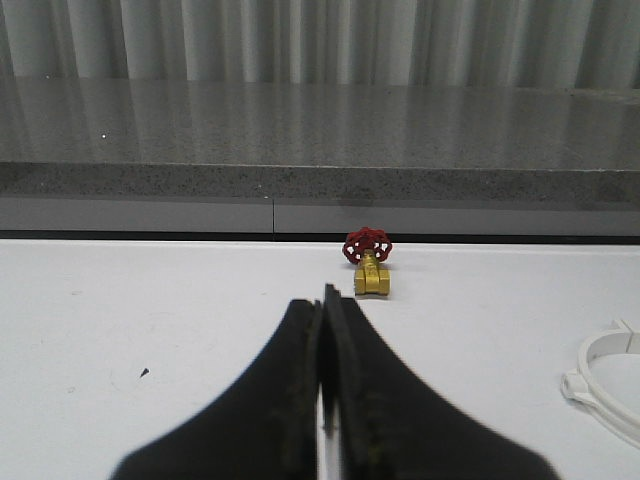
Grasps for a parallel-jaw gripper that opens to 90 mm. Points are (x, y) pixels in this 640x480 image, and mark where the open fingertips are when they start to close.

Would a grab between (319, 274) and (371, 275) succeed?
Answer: No

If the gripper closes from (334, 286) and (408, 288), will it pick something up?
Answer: Yes

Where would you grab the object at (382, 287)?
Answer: [[343, 278], [396, 279]]

